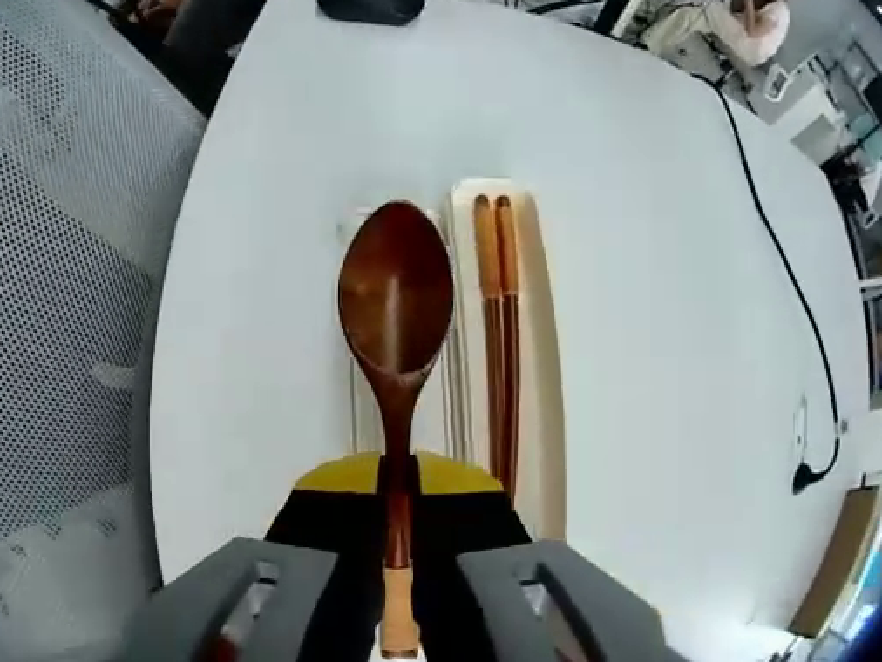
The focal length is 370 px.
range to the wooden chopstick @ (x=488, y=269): 20.0 centimetres
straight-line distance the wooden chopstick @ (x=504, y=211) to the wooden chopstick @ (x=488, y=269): 3.8 centimetres
